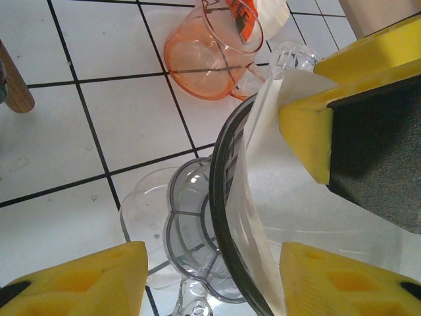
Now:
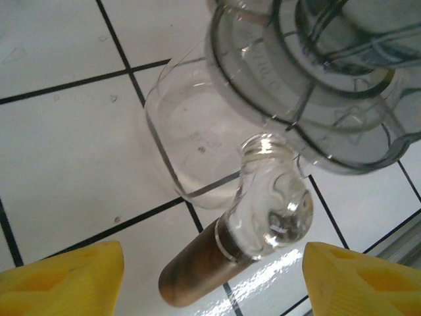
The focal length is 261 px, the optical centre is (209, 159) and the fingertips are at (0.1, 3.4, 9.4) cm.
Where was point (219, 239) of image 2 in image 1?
out of view
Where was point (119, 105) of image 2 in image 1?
[97, 204]
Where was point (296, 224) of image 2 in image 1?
out of view
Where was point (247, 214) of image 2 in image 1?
out of view
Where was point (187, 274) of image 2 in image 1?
out of view
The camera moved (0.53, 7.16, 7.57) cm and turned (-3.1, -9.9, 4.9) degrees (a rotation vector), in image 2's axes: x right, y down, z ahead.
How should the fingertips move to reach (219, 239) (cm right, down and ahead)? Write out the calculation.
In image 1: out of view, so can't triangulate
Depth: about 8.8 cm
Right of the camera = (x - centre x) * depth / focal length = (219 - 209) * 8.8 / 261 = 0.3 cm
Down from the camera = (y - centre y) * depth / focal length = (239 - 159) * 8.8 / 261 = 2.7 cm
From the fingertips = (right, down, depth) - fingertips = (0.3, 2.7, 8.8) - (0.1, 3.4, 9.4) = (0.2, -0.7, -0.6) cm
Would closing now pinch that exact spot? yes
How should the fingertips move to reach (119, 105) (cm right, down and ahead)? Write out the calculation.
In image 1: (97, 204)
Lens distortion: small
Without the rotation = (97, 204) rotated by (3.1, 9.9, -4.9) degrees = (151, 194)
Disparity in y = 194 - 105 = 89 px
Pixels from centre = 194 - 159 = 35 px
Depth = (focal length * move down - pixels from centre * move ahead) / disparity = (261 * 7.16 - 35 * 7.57) / 89 = (1868.76 - 264.95) / 89 = 1603.81 / 89 = 18.0 cm
Right of the camera = (x - centre x) * depth / focal length = (119 - 209) * 18.0 / 261 = -6.2 cm
Down from the camera = (y - centre y) * depth / focal length = (105 - 159) * 18.0 / 261 = -3.7 cm
From the fingertips = (right, down, depth) - fingertips = (-6.2, -3.7, 18.0) - (0.1, 3.4, 9.4) = (-6.3, -7.1, 8.6) cm
Would closing now pinch that exact spot? no
